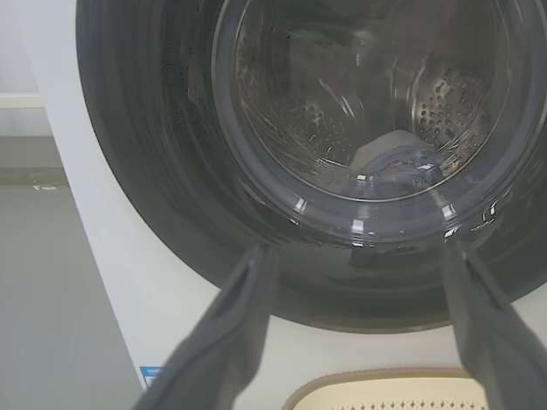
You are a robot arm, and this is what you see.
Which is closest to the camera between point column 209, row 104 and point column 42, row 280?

Point column 209, row 104 is nearer.

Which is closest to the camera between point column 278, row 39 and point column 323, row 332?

Point column 278, row 39 is nearer.

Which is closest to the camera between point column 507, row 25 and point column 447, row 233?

Point column 507, row 25 is nearer.

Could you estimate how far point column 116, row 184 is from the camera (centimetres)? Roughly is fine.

I'd say 45 cm.

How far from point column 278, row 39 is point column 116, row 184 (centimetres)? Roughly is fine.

Roughly 21 cm in a straight line.

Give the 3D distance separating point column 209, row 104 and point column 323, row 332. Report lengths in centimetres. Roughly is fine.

It's about 28 cm.

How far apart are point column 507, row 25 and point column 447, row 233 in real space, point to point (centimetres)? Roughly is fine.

roughly 20 cm

